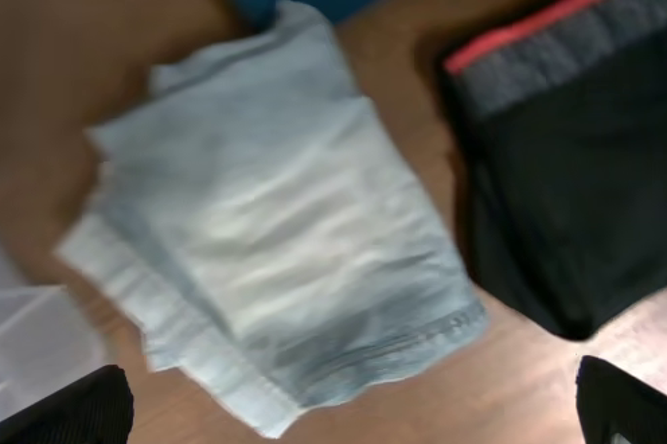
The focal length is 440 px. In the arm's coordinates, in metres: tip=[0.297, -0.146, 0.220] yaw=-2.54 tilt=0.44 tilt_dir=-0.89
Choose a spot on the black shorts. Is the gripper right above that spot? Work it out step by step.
Black shorts: at (609, 137)
Where the gripper would land: (348, 285)
Offset right in the image ≈ 0.169 m
Offset up in the image ≈ 0.098 m
Image right, in the arm's axes = (cos(yaw), sin(yaw)) = (cos(-2.54), sin(-2.54)) = (-0.824, -0.566)
Image up, in the arm's axes = (-sin(yaw), cos(yaw)) = (0.566, -0.824)
Move = offset right × image right + offset up × image up = 0.169 × (-0.824, -0.566) + 0.098 × (0.566, -0.824) = (-0.084, -0.176) m
Target = tip + move = (0.297, -0.146) + (-0.084, -0.176) = (0.213, -0.322) m
Distance to move = √((-0.084)² + (-0.176)²) = 0.195 m
Lined up (within 0.02 m)? 0.195 ≥ 0.02, so no
